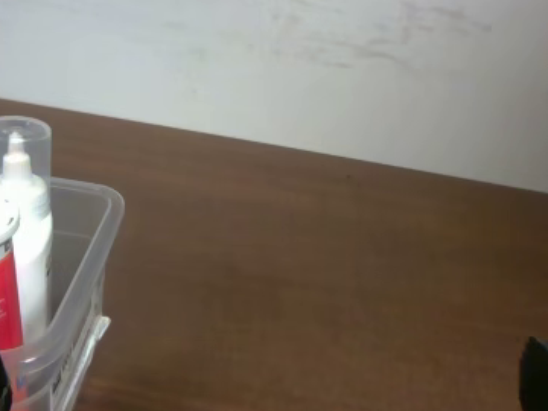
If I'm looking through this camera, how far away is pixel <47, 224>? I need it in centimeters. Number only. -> 23.3
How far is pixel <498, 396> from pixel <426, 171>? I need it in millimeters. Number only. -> 365
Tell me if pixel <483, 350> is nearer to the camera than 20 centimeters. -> nope
